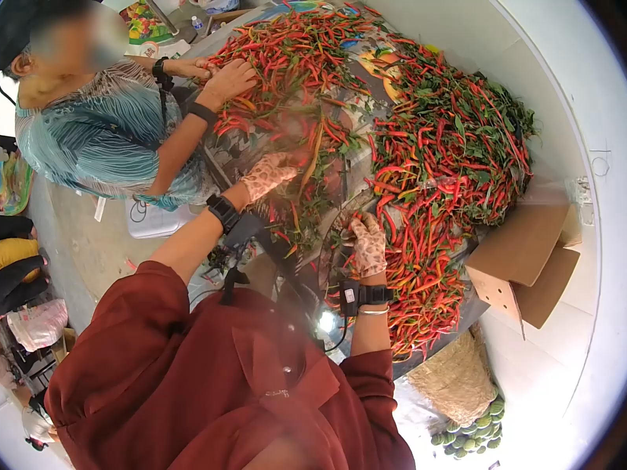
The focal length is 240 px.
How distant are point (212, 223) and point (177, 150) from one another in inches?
6.23

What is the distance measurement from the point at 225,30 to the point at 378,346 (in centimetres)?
91.5

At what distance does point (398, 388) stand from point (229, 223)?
1607 millimetres

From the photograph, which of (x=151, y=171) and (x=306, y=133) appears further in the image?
(x=306, y=133)

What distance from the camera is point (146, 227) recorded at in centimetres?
78.5

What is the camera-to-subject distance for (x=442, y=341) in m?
0.605

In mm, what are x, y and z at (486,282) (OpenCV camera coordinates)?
(440, 121, 488)

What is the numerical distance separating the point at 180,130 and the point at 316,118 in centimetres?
31.4

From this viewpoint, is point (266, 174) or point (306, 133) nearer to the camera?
point (266, 174)

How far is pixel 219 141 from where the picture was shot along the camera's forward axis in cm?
53.5

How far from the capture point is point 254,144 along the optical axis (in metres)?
0.539

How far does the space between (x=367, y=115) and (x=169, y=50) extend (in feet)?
3.575

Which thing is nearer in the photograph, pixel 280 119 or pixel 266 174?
pixel 266 174

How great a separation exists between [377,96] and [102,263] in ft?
6.130

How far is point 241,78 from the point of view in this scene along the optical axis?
16.63 inches

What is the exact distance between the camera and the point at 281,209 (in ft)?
1.796

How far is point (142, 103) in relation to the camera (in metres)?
0.341

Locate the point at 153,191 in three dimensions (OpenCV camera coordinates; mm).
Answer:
(-299, -82, 375)

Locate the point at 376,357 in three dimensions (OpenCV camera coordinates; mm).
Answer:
(115, 214, 374)

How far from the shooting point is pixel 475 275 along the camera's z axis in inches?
20.87

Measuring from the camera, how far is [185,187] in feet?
1.884
